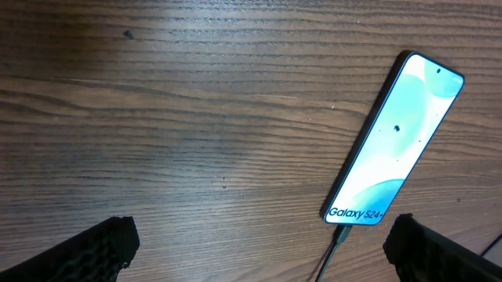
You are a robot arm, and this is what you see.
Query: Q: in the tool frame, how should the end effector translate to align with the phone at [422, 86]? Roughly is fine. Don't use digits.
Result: right by thirteen centimetres; up by two centimetres
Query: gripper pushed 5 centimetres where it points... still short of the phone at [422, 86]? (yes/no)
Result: yes
